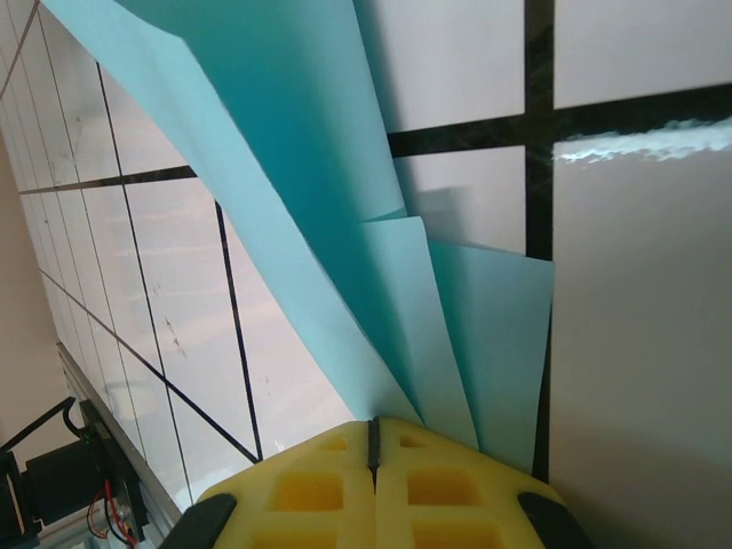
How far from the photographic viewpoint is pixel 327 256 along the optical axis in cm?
8.1

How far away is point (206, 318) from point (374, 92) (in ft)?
0.389

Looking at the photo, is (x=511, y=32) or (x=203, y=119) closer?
(x=511, y=32)

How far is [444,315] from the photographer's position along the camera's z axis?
0.248 feet

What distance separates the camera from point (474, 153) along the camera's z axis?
0.066m

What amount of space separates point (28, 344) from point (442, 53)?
763 mm

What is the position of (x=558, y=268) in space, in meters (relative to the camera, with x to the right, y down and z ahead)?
(0.026, -0.002, 0.061)

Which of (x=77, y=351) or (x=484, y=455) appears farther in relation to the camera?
(x=77, y=351)

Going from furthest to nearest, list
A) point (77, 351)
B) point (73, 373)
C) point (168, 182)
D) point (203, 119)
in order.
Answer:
point (73, 373)
point (77, 351)
point (168, 182)
point (203, 119)

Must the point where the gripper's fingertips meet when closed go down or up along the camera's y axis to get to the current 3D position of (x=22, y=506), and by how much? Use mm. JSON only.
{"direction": "down", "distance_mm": 159}

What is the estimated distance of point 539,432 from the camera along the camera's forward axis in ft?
0.226

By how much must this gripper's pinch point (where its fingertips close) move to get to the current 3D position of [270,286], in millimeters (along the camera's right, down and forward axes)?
(-23, -33, 6)

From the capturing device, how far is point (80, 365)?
504mm

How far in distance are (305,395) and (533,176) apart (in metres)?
0.086

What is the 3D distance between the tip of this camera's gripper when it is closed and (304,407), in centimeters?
3.6

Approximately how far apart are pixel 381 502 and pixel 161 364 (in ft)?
0.660

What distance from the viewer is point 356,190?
0.077 metres

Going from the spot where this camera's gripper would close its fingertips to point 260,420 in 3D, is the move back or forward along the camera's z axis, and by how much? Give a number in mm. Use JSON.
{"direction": "forward", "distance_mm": 57}

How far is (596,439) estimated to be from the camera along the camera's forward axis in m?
0.062

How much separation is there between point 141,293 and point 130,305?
3.1 centimetres

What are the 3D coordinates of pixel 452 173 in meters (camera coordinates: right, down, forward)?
(0.013, -0.016, 0.070)

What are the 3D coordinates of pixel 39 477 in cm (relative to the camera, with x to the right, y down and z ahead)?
(-29.1, 17.7, 39.9)

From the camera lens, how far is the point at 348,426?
0.085m

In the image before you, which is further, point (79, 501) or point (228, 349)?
point (79, 501)

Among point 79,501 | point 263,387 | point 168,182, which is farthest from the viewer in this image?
point 79,501

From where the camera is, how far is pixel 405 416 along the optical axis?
0.280ft
